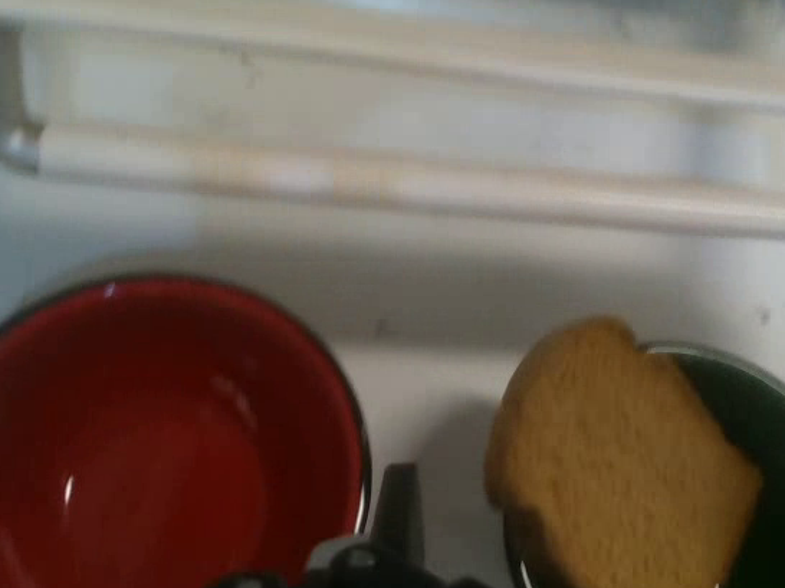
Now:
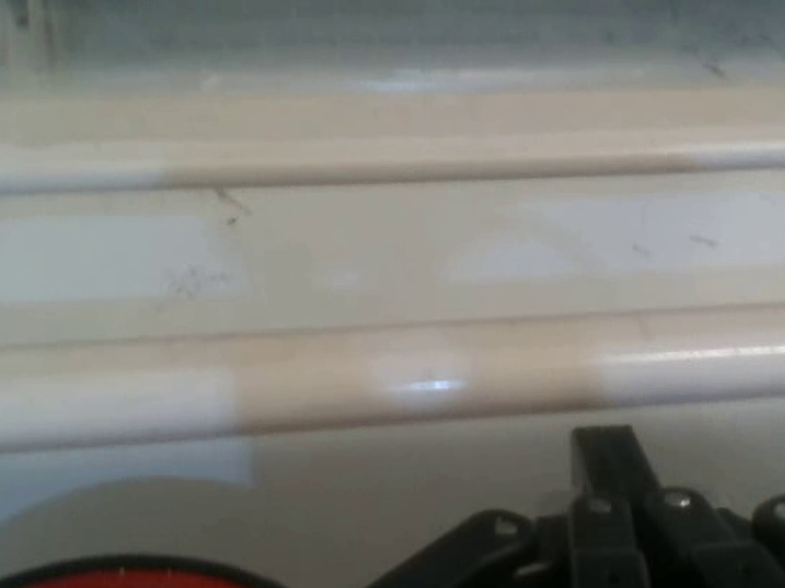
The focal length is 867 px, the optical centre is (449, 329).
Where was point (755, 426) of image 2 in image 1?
[592, 275]
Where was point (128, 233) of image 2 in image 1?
[171, 75]
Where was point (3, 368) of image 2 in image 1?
[140, 136]
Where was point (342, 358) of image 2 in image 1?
[329, 162]
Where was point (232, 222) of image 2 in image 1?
[246, 78]
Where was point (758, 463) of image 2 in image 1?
[589, 299]
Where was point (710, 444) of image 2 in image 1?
[560, 283]
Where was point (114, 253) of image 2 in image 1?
[159, 88]
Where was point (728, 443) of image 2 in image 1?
[571, 283]
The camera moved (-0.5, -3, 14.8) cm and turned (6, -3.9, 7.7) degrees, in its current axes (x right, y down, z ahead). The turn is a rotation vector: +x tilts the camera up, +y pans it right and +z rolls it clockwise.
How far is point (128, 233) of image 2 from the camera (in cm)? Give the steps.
Same point in image 1: (171, 75)
Lens distortion: small
Without the rotation = (171, 75) rotated by (-6, 3.9, -7.7) degrees = (216, 208)
Shift in x = 216 - 128 = 88 px
Pixels from centre = 216 - 449 = -233 px
Depth = (focal length · move right - pixels from centre · move ahead) / shift = (867 · (-0.5) - (-233) · 14.8) / 88 = (-433.5 - (-3448.4)) / 88 = 3014.9 / 88 = 34.3 cm
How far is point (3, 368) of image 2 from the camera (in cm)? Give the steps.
Same point in image 1: (140, 136)
Lens distortion: small
Without the rotation = (140, 136) rotated by (-6, 3.9, -7.7) degrees = (193, 270)
Shift in x = 193 - 3 = 190 px
Pixels from centre = 193 - 449 = -256 px
Depth = (focal length · move right - pixels from centre · move ahead) / shift = (867 · (-0.5) - (-256) · 14.8) / 190 = (-433.5 - (-3788.8)) / 190 = 3355.3 / 190 = 17.7 cm
